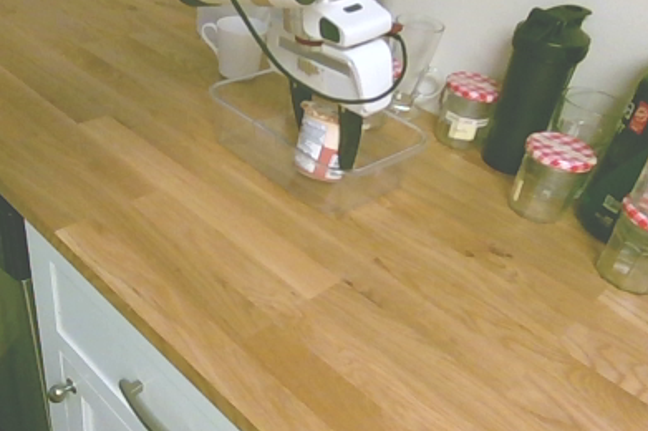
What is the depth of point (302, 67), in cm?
77.8
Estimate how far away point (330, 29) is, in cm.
67.4
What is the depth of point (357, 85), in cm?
69.6
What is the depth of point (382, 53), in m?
0.678
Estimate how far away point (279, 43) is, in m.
0.805
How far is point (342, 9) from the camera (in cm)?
67.8
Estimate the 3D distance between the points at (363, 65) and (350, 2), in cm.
7.1
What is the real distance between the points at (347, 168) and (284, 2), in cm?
25.0
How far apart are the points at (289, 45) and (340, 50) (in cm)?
12.2
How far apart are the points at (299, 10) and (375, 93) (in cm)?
12.0
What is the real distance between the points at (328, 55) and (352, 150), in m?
0.119
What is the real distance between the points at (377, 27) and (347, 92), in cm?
7.8
